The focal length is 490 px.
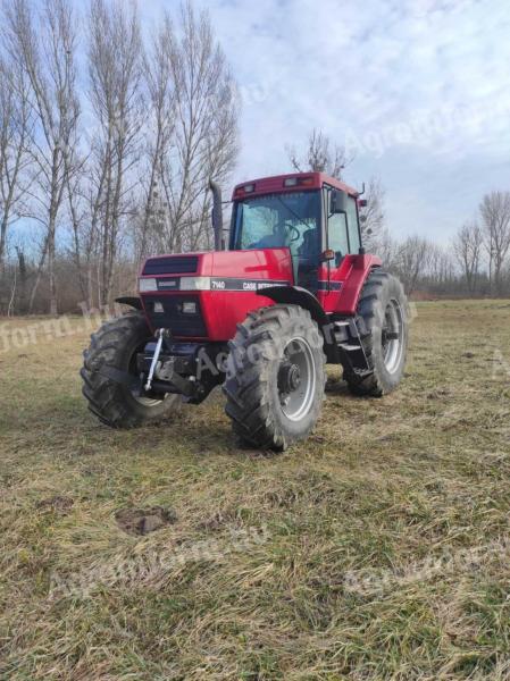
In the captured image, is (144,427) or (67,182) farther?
(67,182)

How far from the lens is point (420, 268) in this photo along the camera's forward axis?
53.0m

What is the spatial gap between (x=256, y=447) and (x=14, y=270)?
2773 cm

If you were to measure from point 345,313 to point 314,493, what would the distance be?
2.53 meters

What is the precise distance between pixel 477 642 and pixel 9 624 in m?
1.86

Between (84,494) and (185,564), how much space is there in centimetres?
115

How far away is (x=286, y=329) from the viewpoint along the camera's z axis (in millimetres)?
3811

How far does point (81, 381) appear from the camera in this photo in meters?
7.25

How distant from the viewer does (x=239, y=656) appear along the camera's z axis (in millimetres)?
1832

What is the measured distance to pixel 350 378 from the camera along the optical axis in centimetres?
555

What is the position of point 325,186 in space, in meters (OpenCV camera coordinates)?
(0.69, -1.51, 4.84)

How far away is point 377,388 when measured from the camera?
5.48 m

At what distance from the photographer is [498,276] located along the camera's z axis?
49531 millimetres

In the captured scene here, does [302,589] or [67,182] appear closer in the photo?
[302,589]

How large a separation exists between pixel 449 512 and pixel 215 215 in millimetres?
3612

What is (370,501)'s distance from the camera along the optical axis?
115 inches

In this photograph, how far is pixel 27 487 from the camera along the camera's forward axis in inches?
130

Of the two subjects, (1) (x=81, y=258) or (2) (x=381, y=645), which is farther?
(1) (x=81, y=258)

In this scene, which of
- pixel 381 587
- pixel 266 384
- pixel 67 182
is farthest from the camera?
pixel 67 182

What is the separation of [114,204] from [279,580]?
71.4 feet

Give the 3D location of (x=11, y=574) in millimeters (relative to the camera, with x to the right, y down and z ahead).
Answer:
(-1171, 1130, 2373)

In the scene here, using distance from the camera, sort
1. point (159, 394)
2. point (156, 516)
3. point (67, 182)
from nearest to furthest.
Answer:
point (156, 516) < point (159, 394) < point (67, 182)

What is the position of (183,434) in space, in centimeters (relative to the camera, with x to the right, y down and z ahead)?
(-65, 85, 447)
